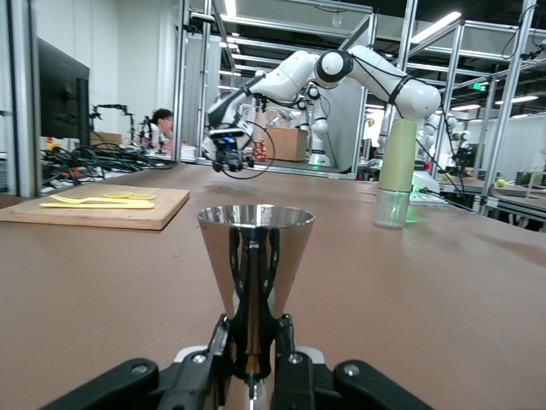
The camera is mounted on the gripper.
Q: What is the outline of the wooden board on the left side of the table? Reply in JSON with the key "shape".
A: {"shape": "rectangle"}
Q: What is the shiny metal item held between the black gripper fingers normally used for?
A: It is normally used for measuring liquids when mixing drinks.
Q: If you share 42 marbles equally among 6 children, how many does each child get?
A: Each child gets 7 marbles.
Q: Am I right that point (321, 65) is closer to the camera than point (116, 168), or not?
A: yes
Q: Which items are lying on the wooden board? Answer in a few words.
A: Yellow cutlery, including a fork
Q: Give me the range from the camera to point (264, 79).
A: 111.1 centimetres
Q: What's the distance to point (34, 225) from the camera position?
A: 48.9 centimetres
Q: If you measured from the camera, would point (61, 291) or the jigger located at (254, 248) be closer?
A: the jigger located at (254, 248)
